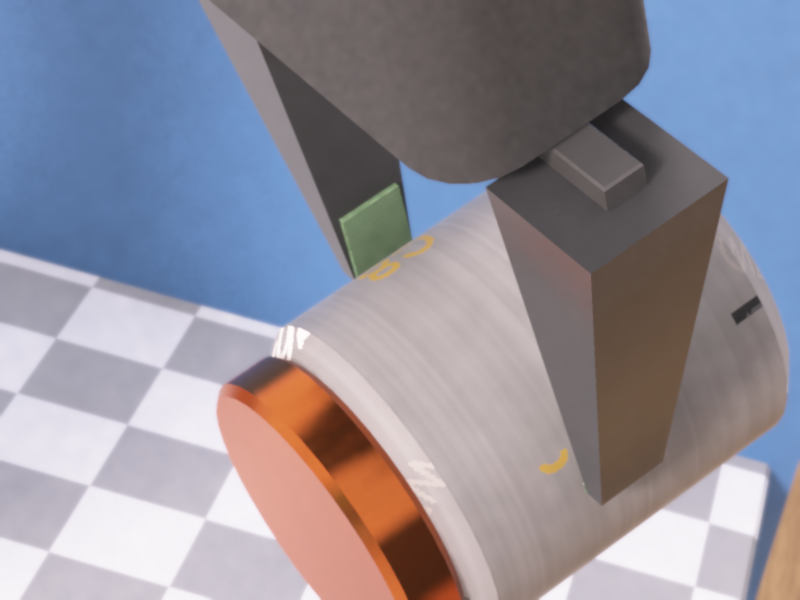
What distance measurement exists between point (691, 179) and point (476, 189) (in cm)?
57.9

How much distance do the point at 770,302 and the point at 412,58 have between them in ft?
0.500

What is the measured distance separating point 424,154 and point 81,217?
64.4 cm

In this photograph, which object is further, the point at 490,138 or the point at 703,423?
the point at 703,423

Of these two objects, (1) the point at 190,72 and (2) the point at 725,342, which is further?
(1) the point at 190,72

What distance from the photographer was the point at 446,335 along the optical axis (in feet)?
1.790

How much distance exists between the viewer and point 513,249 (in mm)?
482

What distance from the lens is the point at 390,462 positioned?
53.8cm

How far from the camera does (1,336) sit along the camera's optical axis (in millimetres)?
1048

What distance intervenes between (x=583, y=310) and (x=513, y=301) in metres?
0.080

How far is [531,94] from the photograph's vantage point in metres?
0.454

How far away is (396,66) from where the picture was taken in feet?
1.465

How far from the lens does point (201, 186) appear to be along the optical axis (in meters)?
1.070

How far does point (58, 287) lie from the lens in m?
1.088

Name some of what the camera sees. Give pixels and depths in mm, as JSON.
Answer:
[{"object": "jar", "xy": [467, 426], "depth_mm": 538}]

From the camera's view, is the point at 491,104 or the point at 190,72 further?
the point at 190,72

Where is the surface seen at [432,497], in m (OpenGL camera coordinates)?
(0.007, -0.041, -0.537)

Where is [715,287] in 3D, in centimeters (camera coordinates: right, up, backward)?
(6.7, 0.3, -55.7)
